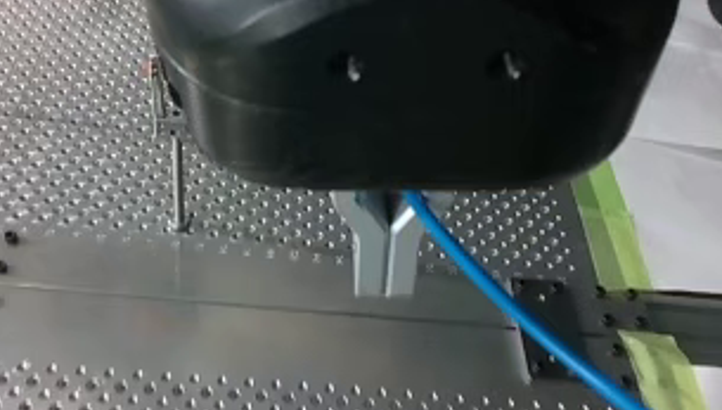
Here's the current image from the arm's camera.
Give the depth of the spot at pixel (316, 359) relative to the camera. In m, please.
0.55 m.

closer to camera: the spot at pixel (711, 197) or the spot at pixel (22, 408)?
The spot at pixel (22, 408).

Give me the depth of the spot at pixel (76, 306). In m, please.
0.54 m.

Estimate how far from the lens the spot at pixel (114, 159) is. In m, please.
0.64 m.

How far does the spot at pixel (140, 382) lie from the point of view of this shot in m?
0.51 m.

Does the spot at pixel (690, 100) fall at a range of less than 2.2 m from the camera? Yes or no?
Yes.

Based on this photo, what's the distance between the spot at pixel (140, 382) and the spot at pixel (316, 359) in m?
0.13 m.

